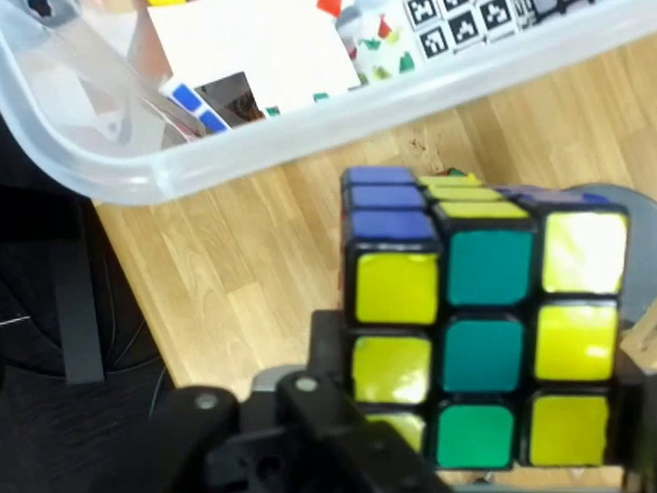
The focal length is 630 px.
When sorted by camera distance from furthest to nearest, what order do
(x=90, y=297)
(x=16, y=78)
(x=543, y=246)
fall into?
(x=90, y=297) > (x=16, y=78) > (x=543, y=246)

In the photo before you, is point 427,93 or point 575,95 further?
point 575,95

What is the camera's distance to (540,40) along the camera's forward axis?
0.215 m

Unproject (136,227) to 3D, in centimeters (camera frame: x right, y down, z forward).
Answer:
(-14.6, -1.5, 48.5)

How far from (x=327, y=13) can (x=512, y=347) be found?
0.940 ft

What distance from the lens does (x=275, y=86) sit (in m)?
0.356

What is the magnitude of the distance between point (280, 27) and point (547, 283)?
0.913 feet

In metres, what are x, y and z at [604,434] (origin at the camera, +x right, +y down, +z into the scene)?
(0.059, 0.040, 0.133)

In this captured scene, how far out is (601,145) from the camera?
1.645 ft

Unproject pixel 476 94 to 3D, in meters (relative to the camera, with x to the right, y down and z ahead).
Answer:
(0.051, -0.053, 0.221)

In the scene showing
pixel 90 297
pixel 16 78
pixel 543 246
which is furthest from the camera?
pixel 90 297

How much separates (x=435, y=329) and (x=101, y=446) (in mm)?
1236

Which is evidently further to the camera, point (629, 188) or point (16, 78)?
point (629, 188)

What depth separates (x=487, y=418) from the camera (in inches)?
5.20

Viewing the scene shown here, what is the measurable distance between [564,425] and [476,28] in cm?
26.3

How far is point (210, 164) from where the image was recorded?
0.696 ft

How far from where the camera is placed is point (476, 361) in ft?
0.430

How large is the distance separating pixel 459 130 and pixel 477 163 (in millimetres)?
30

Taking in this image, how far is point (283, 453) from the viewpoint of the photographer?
11.5cm

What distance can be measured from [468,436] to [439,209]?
0.160 feet

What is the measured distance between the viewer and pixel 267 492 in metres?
0.117

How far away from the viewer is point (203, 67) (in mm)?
352

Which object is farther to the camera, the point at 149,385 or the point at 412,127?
the point at 149,385
